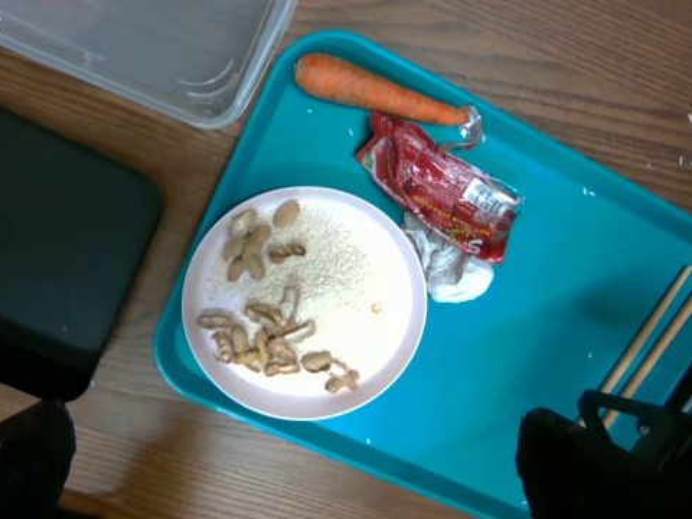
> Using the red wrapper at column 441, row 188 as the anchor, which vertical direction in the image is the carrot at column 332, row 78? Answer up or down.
up
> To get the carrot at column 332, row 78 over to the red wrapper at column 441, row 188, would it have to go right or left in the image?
right
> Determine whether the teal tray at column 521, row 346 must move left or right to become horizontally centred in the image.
left
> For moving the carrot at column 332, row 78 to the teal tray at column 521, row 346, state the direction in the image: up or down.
down
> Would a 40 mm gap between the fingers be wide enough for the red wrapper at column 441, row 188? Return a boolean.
false
